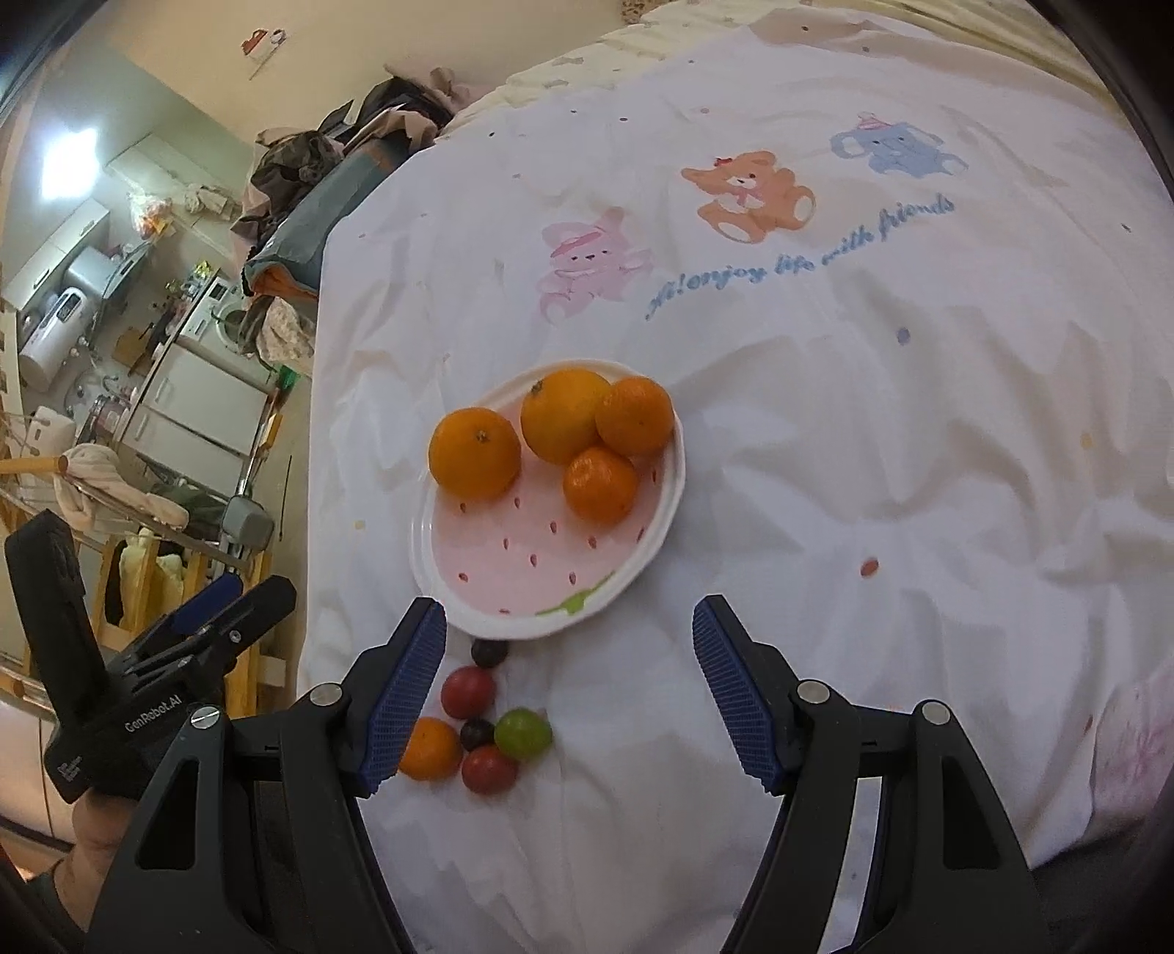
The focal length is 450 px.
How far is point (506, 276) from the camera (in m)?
0.417
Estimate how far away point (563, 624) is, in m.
0.223
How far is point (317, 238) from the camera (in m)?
0.505
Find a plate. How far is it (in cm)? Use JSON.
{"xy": [515, 568], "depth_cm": 28.7}
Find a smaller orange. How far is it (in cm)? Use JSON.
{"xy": [434, 750], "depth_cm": 22.8}
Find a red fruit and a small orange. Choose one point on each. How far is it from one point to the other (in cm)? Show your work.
Red fruit: at (470, 690), depth ≈ 24.5 cm
Small orange: at (601, 481), depth ≈ 24.7 cm
Difference across the image ≈ 14.5 cm
Depth difference = 24.7 - 24.5 = 0.2 cm
Total distance = sqrt(difference across the image^2 + depth difference^2) = sqrt(14.5^2 + 0.2^2) = 14.5 cm
